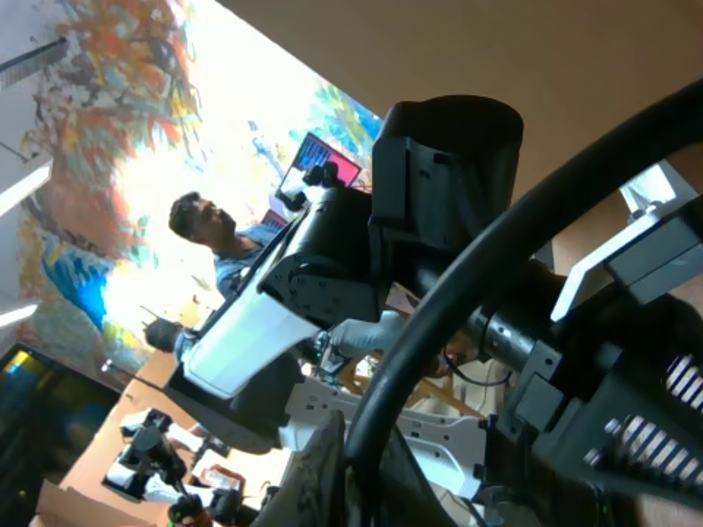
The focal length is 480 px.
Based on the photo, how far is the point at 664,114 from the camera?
6.0 centimetres

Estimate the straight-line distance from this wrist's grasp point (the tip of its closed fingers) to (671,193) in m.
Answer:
0.156

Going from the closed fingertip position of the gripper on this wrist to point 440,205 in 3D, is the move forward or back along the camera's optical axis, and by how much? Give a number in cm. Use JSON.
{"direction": "forward", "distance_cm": 13.4}

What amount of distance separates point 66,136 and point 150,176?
1.538 ft

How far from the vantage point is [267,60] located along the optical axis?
221.4cm

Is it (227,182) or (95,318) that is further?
(95,318)

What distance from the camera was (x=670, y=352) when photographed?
21.7 cm

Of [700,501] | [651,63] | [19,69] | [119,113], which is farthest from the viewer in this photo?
[119,113]

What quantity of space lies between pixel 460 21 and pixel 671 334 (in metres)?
0.639

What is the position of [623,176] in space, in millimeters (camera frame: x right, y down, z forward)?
(36, -12, 62)

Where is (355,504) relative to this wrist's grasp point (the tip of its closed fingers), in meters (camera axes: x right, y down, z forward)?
(-0.002, 0.001, -0.024)

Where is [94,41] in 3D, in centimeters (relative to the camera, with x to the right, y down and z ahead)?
(-123.0, -106.3, 228.4)

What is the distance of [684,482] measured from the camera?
0.603 ft

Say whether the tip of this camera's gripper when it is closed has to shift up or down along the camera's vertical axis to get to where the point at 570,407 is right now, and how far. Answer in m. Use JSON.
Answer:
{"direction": "down", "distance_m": 0.026}

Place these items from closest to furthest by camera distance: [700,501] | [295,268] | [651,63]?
[700,501] → [295,268] → [651,63]

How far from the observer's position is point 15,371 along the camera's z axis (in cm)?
318.9

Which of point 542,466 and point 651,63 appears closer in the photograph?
point 542,466

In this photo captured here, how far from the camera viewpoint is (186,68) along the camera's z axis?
90.09 inches

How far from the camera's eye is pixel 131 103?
7.921 ft

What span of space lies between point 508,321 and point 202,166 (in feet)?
8.243

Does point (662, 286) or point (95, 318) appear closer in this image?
point (662, 286)

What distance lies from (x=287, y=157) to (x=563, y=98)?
72.64 inches

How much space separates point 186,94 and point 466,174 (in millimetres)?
2444

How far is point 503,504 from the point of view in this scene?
16.48 inches

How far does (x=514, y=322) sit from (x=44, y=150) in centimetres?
300.5

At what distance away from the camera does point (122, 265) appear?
9.527 ft

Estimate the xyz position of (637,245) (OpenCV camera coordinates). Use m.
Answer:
(0.116, -0.007, 0.189)
